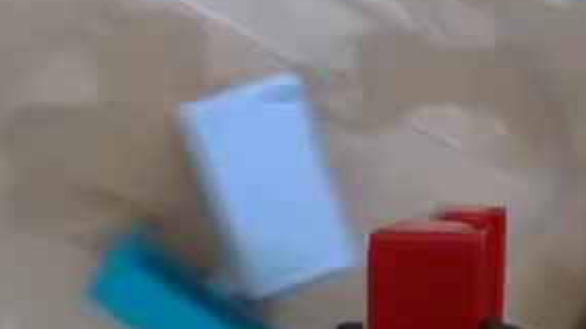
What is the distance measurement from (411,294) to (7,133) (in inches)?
6.02

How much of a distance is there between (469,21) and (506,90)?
0.03 meters

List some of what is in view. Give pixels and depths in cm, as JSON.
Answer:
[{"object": "white block", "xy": [264, 181], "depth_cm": 20.3}]

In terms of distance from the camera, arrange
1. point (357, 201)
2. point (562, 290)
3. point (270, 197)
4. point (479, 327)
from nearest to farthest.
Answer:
point (479, 327), point (270, 197), point (357, 201), point (562, 290)

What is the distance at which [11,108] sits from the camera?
0.673 feet

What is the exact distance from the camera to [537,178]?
9.52 inches

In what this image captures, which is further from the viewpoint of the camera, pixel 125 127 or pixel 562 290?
pixel 562 290

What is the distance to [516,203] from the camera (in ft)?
0.79

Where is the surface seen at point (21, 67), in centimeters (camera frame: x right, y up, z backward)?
(-7.6, 2.7, -20.4)

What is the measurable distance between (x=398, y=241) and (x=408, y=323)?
0.01 metres

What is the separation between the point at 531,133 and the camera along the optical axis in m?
0.24

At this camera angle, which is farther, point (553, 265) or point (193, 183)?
point (553, 265)

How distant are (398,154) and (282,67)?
0.05 m

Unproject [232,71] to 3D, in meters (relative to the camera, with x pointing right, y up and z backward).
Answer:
(-0.018, 0.028, -0.216)

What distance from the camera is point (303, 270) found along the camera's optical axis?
20.9cm

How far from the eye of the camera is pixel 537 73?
23.6 centimetres

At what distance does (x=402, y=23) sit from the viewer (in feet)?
0.73

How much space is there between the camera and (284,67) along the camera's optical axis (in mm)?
219
